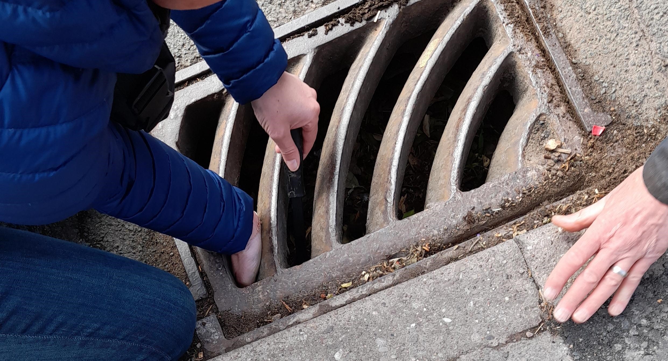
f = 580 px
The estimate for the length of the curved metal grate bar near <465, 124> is 0.244 m.
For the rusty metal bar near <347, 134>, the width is 0.038 m.
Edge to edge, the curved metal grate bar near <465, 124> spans 0.039 m.
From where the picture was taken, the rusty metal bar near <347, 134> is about 0.808 m away.
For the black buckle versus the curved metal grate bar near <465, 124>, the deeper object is the curved metal grate bar.
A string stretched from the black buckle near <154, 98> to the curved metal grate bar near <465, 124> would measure 0.395 m.
